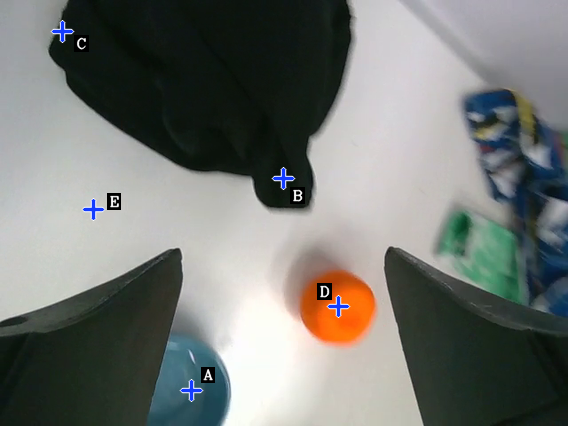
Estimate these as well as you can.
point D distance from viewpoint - 32.0 cm
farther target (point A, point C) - Point A
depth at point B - 26.5 cm
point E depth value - 29.7 cm
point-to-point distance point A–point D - 16.0 cm
